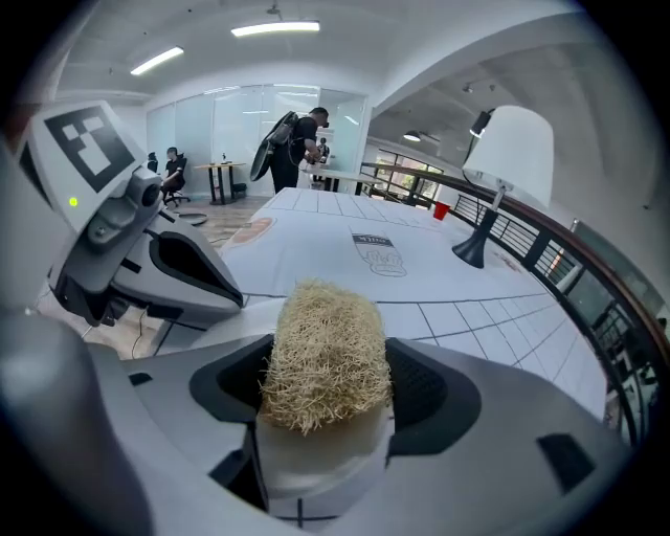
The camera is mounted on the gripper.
Q1. Could you estimate how far pixel (232, 261) is from the camera? Give it in metres. A rough figure will do. Answer in JSON.
A1. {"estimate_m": 0.21}

Q2. Nearer to camera: pixel (222, 157), or pixel (372, 146)? Answer in JSON.
A2. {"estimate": "pixel (222, 157)"}

Q3. Depth reading at pixel (449, 313)? Give it in metres. A rough figure will do. Answer in JSON.
A3. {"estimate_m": 0.18}

